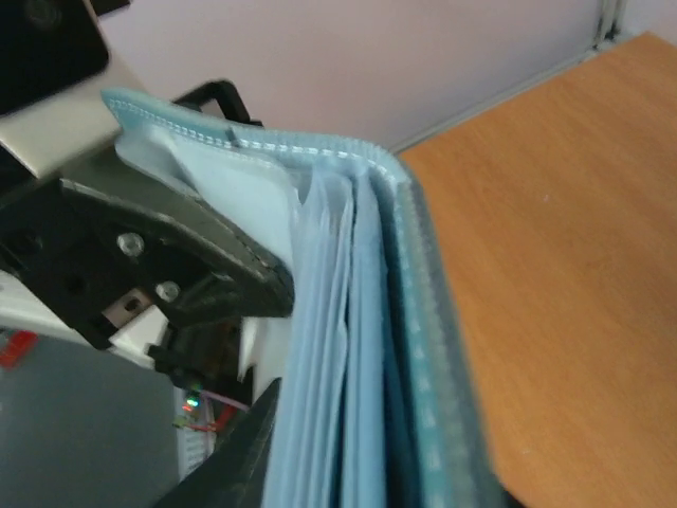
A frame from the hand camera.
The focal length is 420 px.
Next: the point at (508,264) or the point at (413,307), which is closer to the camera? Tell me briefly. Answer: Should be the point at (413,307).
Depth reading at the point at (72,41)? I need it in cm. A rough figure will do. Tell me briefly. Answer: Maybe 12 centimetres.
I'm checking: the point at (66,158) further than 16 centimetres from the camera? Answer: no
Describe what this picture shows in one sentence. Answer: A close-up view shows a dark mechanical gripper against a pale blue, stitched, layered object, with a brown wood-grain surface to the right and a pale wall behind.
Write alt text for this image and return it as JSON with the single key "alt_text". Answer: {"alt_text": "A black robotic gripper holding a light blue item with stitched edges and thin layers inside, beside a brown wood-grain surface."}
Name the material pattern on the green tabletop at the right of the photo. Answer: It's brown, with a wood-grain look.
